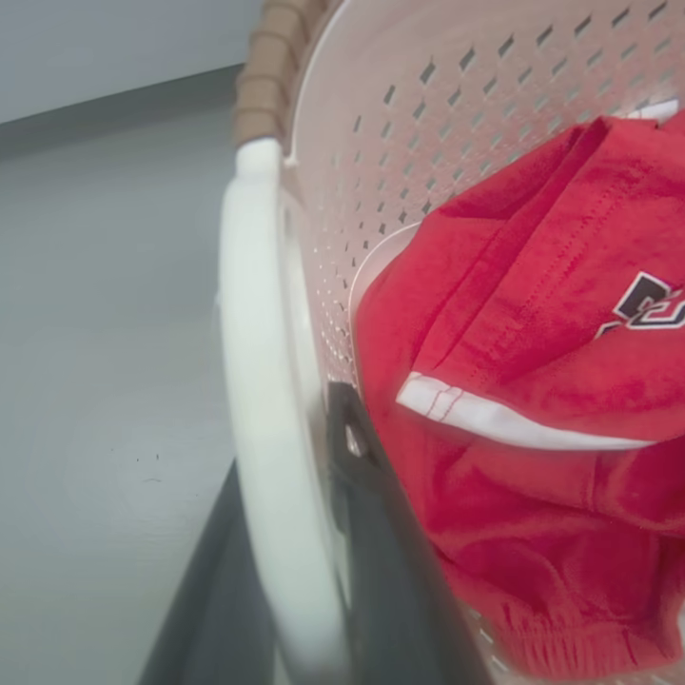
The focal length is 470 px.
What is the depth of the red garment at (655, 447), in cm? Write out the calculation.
Actual size ~ 18.0 cm
Opposite edges: (616, 120), (680, 653)
Size in pixels = sqrt((680 - 616)**2 + (653 - 120)**2) = 537 px
Depth = focal length * actual size / size in pixels = 470 * 18.0 / 537 = 15.8 cm
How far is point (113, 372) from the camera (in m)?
0.229
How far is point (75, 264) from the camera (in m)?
0.232
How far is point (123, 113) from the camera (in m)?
0.237
